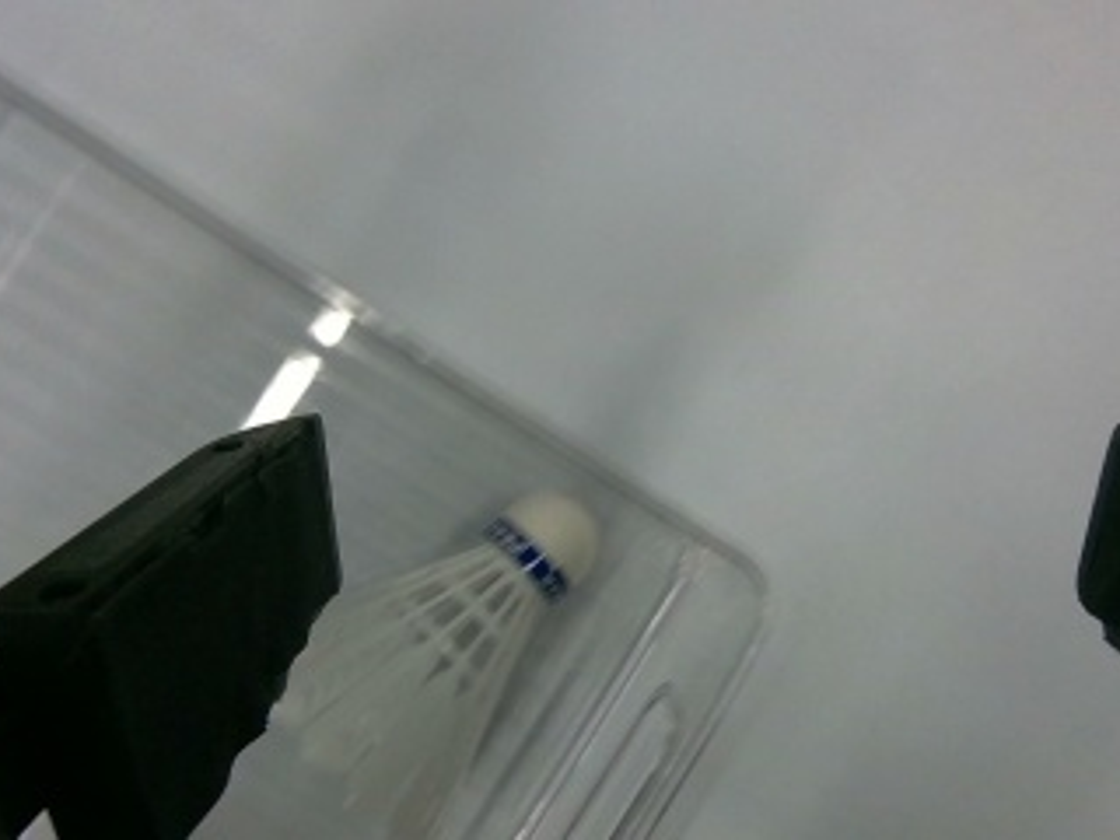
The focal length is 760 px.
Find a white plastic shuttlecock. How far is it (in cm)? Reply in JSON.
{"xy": [404, 670], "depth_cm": 20.3}
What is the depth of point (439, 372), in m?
0.210
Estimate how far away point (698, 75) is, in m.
0.215
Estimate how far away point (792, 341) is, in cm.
21.6
